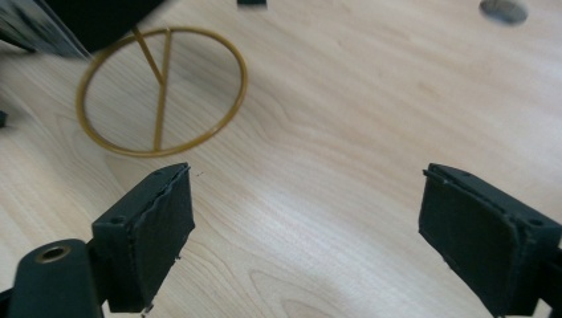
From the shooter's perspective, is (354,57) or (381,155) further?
(354,57)

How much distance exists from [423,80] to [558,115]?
0.385 ft

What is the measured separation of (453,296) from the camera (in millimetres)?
188

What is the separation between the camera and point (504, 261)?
0.065 m

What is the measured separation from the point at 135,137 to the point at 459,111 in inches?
11.26

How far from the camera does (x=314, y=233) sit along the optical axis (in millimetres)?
208

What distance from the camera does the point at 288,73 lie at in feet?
0.917

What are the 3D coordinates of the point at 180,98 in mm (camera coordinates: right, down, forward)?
(-92, -56, 267)

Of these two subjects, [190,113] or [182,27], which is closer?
[190,113]

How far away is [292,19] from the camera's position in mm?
316

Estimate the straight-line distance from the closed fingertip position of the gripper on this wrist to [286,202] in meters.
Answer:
0.110

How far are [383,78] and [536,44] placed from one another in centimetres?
17.1

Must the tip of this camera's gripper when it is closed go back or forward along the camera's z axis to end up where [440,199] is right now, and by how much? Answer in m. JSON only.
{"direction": "back", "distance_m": 0.026}

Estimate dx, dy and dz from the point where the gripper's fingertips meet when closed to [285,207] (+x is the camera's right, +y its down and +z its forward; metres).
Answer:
(-0.005, 0.030, 0.105)

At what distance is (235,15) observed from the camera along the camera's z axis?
321 millimetres

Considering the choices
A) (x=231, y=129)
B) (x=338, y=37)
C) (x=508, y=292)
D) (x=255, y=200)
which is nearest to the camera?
(x=508, y=292)

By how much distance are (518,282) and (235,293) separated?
16.4cm

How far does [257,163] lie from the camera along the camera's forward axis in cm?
23.5

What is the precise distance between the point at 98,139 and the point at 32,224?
7.8cm

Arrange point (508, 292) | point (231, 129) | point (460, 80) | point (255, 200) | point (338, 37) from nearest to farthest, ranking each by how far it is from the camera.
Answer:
point (508, 292)
point (255, 200)
point (231, 129)
point (460, 80)
point (338, 37)

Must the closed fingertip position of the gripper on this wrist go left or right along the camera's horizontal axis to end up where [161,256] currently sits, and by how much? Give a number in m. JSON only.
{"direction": "left", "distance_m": 0.040}

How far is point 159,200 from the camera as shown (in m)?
0.075

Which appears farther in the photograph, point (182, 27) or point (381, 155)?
point (182, 27)

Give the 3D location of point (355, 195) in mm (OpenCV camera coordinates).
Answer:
(58, 28, 221)

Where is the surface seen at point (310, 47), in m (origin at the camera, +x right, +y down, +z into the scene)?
(0.031, -0.115, 0.296)

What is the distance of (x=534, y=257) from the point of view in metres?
0.061
